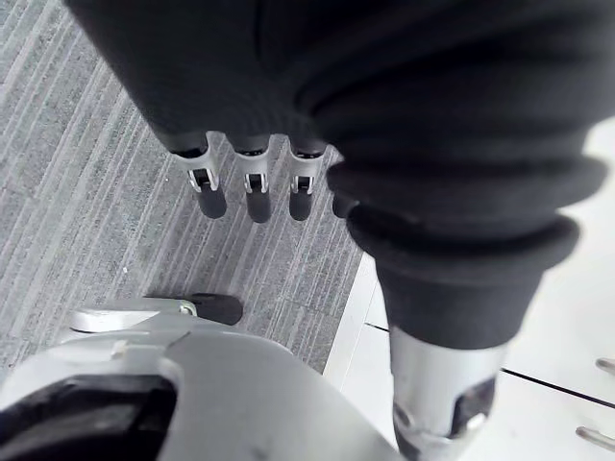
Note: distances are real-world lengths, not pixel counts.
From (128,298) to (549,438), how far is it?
0.597 m

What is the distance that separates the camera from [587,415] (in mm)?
278

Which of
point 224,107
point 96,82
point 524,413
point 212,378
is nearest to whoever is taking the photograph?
point 224,107

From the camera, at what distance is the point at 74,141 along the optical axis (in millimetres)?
453

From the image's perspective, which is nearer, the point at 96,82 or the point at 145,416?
the point at 145,416

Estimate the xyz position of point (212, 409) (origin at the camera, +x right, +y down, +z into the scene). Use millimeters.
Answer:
(-32, 53, 88)

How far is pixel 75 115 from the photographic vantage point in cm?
45.2

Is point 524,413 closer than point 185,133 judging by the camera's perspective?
No

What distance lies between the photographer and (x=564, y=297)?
33.2 centimetres

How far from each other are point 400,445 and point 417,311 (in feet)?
0.174

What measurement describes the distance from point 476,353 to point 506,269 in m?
0.023

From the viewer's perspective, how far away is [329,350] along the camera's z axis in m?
0.573

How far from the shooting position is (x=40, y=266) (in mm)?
453

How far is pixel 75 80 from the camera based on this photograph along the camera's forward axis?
0.450 metres

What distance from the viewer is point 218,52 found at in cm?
6.0

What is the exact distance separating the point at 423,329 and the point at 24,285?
619 mm

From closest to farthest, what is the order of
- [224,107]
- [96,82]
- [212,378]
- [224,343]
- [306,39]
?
[306,39] < [224,107] < [212,378] < [224,343] < [96,82]

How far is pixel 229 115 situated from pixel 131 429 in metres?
0.112

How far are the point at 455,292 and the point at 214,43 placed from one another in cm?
7.0

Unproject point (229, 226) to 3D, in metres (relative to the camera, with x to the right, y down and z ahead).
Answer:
(-0.157, -0.016, 0.516)

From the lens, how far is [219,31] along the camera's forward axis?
55mm

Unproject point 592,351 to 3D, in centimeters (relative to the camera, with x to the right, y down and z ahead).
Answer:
(27.9, 11.9, 29.3)

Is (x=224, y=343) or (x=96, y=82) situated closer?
(x=224, y=343)
